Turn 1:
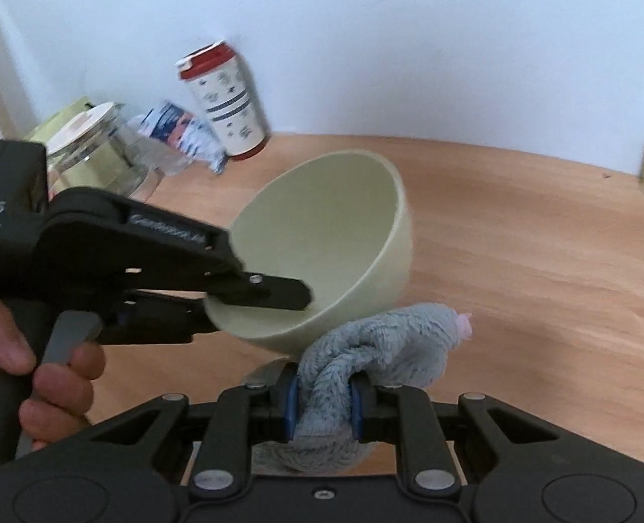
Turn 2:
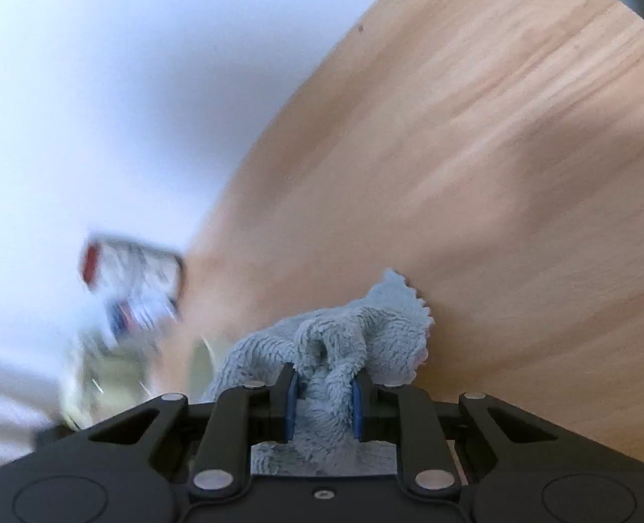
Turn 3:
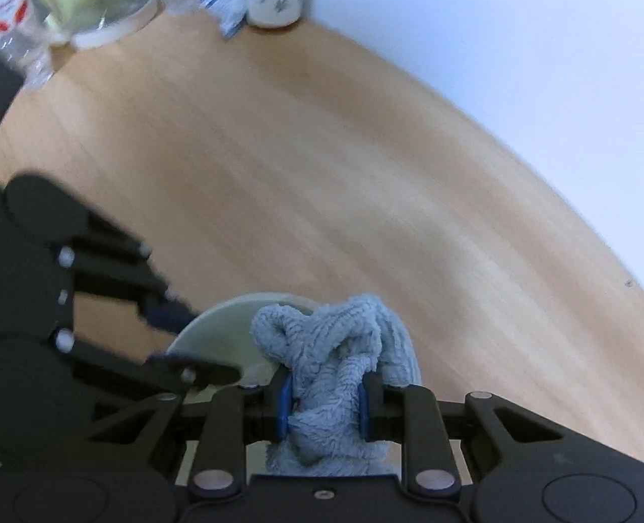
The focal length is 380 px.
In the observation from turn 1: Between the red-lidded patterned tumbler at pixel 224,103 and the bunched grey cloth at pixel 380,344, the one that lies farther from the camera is the red-lidded patterned tumbler.
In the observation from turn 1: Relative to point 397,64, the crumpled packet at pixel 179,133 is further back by 0.14 m.
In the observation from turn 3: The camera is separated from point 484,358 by 0.26 m.
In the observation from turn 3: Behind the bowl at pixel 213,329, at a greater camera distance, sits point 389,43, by 0.20 m.
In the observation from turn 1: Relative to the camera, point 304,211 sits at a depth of 0.24 m.
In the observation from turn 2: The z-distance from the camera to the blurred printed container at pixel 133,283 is 0.60 m.
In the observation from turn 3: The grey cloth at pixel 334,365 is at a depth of 0.12 m.
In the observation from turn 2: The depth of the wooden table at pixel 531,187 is 0.17 m.
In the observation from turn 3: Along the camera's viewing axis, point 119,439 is 0.07 m out.
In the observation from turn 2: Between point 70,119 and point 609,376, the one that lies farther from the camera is point 70,119.
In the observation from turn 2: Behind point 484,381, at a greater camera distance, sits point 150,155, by 0.29 m.
